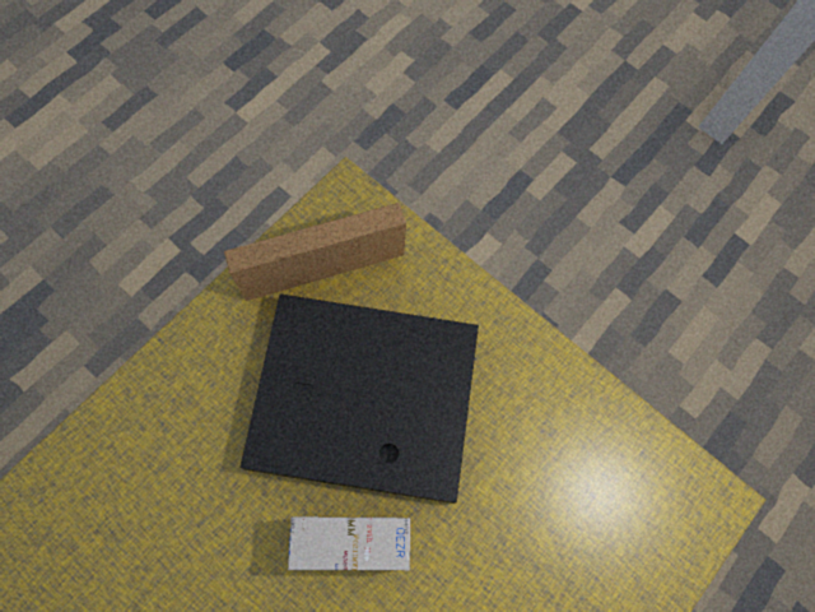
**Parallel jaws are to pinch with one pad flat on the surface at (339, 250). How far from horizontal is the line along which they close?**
0°.

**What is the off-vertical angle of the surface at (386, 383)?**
90°.

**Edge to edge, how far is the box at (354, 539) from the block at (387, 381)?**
2 cm.

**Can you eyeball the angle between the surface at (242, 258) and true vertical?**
90°.

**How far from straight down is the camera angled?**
19°.

